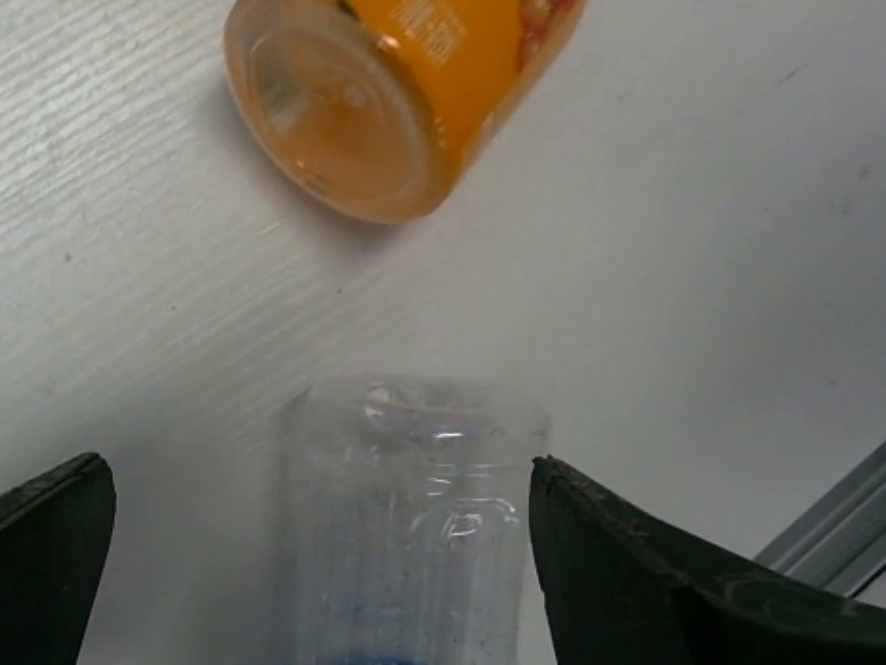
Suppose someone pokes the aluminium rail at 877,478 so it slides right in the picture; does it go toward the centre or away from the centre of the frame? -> Away from the centre.
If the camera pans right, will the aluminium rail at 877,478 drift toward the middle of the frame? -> Yes.
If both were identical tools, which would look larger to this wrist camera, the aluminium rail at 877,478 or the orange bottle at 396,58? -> The orange bottle.
